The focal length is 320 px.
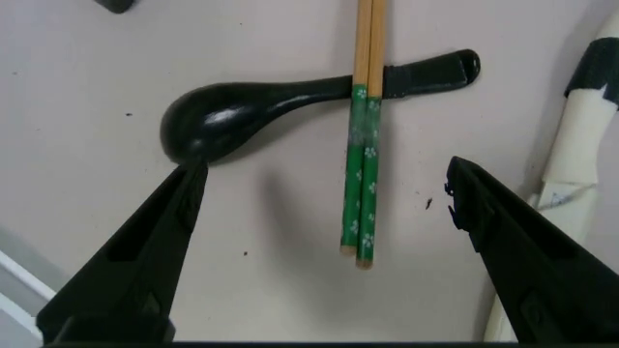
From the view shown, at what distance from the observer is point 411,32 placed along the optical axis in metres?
0.165

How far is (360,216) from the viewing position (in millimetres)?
132

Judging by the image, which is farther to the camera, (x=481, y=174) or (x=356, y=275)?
(x=356, y=275)

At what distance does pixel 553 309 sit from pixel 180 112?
0.154 m

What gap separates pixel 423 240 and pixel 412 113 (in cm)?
6.5

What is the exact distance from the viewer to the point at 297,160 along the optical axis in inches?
6.45

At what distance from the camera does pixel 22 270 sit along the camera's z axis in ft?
0.563

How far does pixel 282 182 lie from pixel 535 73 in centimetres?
14.2

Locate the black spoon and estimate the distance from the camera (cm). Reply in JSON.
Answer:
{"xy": [251, 106], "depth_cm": 14.4}

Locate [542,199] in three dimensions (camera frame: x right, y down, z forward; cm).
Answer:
(11.1, 1.1, 14.5)

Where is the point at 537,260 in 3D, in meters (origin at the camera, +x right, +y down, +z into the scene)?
(0.054, 0.020, 0.071)

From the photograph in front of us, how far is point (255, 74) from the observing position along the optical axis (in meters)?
0.170

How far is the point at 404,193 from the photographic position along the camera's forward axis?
158 millimetres

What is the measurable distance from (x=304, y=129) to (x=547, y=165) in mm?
121

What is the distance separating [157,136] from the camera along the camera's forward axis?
0.172 m

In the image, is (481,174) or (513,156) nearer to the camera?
(481,174)

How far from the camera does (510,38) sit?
161 millimetres

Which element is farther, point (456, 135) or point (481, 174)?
point (456, 135)
